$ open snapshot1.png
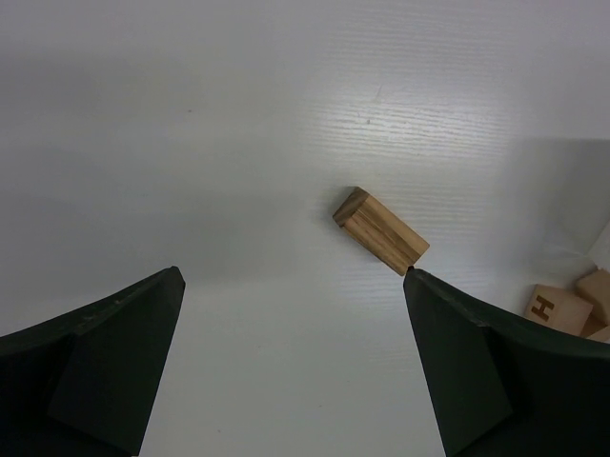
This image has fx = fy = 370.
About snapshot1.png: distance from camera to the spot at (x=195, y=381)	29 centimeters.
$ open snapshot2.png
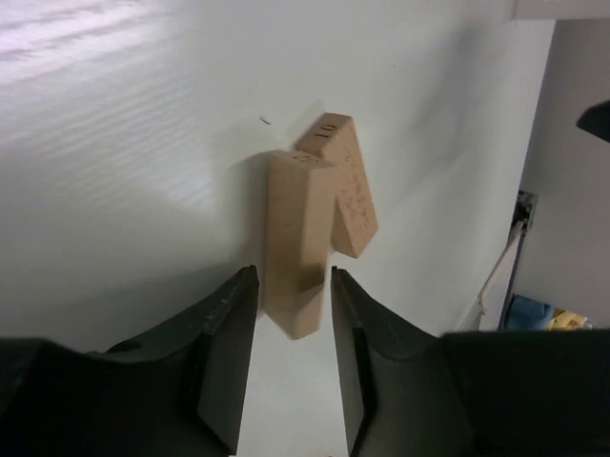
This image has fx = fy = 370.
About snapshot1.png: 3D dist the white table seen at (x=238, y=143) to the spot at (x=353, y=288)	14 centimeters.
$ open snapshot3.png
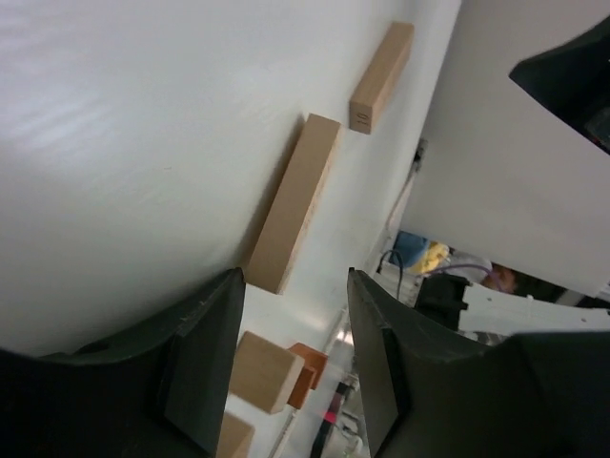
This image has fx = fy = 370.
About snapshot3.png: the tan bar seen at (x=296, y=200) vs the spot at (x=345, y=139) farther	The spot at (x=345, y=139).
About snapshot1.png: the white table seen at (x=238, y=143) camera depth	25 centimeters.
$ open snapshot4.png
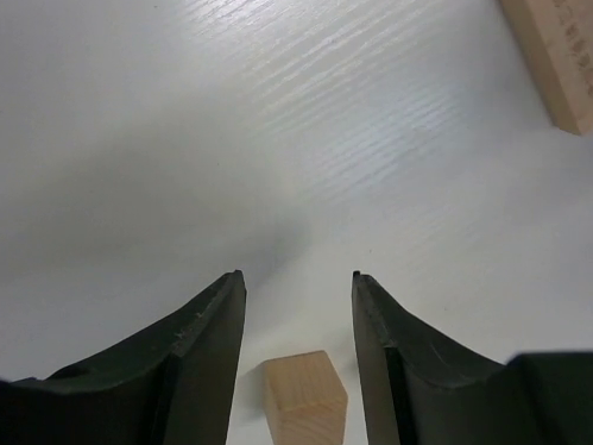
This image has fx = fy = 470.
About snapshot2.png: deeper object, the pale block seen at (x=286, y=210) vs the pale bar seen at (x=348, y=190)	The pale bar.
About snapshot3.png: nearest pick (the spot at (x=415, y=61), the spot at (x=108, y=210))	The spot at (x=108, y=210).
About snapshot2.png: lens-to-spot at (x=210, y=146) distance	12 centimeters.
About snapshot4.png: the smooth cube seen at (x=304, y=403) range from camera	19 centimeters.
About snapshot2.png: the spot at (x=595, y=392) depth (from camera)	3 centimeters.
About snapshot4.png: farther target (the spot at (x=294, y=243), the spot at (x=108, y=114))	The spot at (x=294, y=243).
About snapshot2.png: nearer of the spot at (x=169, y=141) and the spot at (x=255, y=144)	The spot at (x=169, y=141).
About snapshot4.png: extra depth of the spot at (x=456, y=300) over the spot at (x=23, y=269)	7 centimeters.
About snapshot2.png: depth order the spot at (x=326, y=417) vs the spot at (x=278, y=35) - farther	The spot at (x=326, y=417).
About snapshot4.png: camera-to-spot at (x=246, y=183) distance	17 centimeters.
